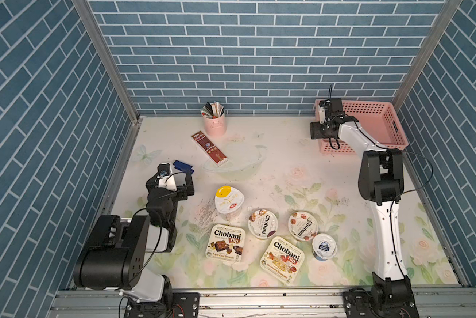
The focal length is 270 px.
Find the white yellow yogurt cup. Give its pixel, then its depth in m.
(228, 199), 0.861 m
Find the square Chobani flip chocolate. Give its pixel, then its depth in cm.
(224, 243), 82.6 cm
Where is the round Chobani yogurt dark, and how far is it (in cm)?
(262, 223), 85.7 cm
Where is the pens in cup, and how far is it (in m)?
(212, 110), 1.114 m
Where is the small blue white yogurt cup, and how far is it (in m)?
(324, 246), 0.806 m
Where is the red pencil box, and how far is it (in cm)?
(214, 153), 108.4 cm
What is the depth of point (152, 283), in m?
0.61
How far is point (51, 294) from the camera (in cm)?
75.2
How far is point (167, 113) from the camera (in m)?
1.27
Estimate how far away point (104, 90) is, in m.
1.03
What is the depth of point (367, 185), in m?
0.67
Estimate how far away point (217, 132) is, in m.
1.13
